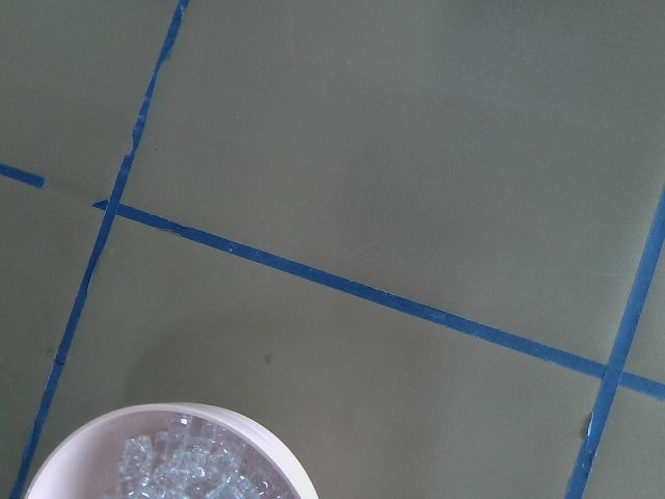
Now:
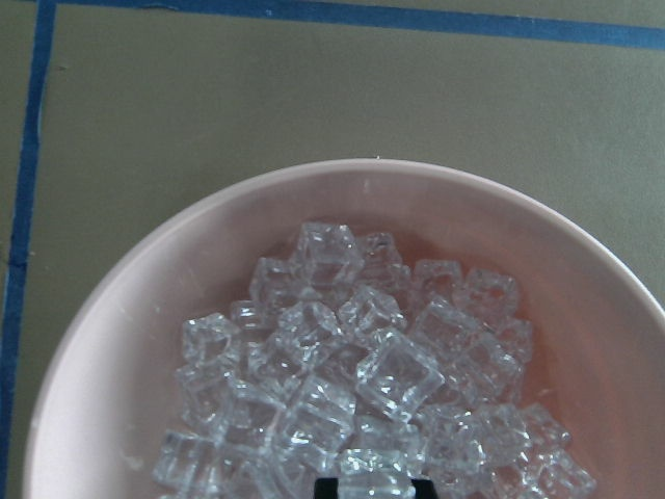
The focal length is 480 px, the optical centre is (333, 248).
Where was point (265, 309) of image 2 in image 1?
[168, 445]
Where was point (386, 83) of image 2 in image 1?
[288, 311]
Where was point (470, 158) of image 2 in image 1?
[328, 372]
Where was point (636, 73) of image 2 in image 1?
[446, 345]
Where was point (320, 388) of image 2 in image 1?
out of view
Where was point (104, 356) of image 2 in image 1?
[69, 461]
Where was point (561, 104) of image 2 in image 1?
[393, 353]
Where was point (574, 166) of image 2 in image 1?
[392, 396]
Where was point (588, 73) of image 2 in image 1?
[415, 337]
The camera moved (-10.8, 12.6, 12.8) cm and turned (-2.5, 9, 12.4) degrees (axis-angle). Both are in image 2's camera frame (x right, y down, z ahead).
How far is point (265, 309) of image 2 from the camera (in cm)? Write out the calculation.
In image 1: (168, 445)
Lens distortion: small
Corrected for the turn = (168, 445) rotated by (2.5, -9, -12.4) degrees = (130, 473)
Shift in y = 473 - 309 = 164 px
Pixels from centre = 473 - 248 = 225 px
Depth = (focal length · move down - pixels from centre · move ahead) / shift = (480 · 12.6 - 225 · 12.8) / 164 = (6048 - 2880) / 164 = 3168 / 164 = 19.3 cm
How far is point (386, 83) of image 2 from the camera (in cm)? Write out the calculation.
In image 1: (288, 311)
Lens distortion: small
Corrected for the turn = (288, 311) rotated by (2.5, -9, -12.4) degrees = (224, 308)
Shift in y = 308 - 83 = 225 px
Pixels from centre = 308 - 248 = 60 px
Depth = (focal length · move down - pixels from centre · move ahead) / shift = (480 · 12.6 - 60 · 12.8) / 225 = (6048 - 768) / 225 = 5280 / 225 = 23.5 cm
